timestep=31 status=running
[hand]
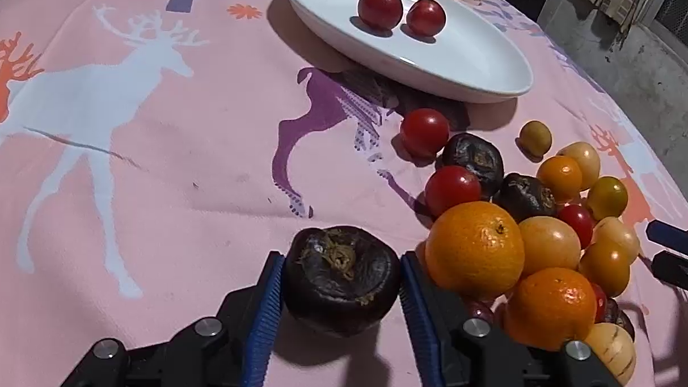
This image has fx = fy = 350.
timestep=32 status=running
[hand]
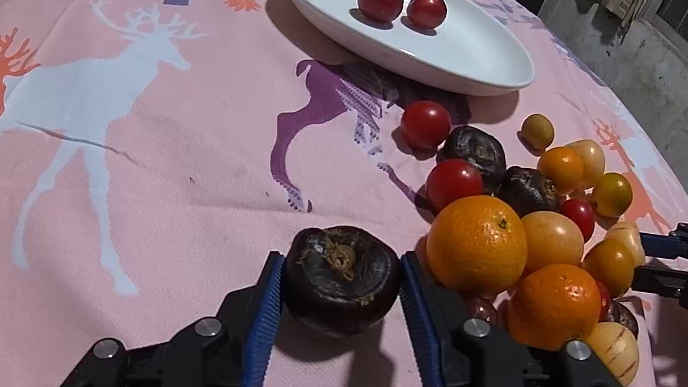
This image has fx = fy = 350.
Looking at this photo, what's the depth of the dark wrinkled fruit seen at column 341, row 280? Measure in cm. 10.6 cm
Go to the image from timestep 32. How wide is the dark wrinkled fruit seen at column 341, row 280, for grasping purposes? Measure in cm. 3.7 cm
